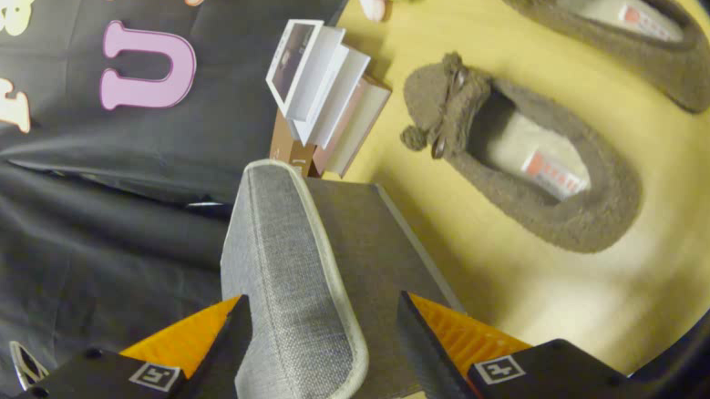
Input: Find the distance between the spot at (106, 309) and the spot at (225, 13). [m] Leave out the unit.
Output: 1.028
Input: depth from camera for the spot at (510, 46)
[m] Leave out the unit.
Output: 0.238
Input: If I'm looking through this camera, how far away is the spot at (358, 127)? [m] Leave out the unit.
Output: 0.440
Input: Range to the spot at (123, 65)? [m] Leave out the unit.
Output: 0.620
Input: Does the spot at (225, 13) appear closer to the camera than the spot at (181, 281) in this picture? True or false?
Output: true
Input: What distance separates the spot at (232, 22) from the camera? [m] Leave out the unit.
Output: 0.648
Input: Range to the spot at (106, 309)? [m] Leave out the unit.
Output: 0.568
